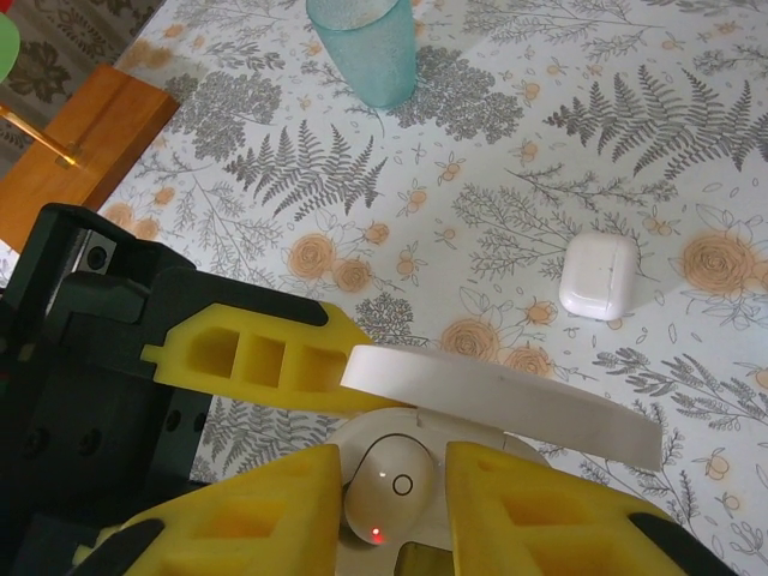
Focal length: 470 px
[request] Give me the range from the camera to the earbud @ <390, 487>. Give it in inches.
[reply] Roughly 3.6in.
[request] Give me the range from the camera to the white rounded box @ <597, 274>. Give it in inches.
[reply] Roughly 12.0in.
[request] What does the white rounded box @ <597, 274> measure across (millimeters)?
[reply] Roughly 44mm.
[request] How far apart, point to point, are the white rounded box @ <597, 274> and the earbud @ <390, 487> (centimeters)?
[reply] Roughly 25.7cm.
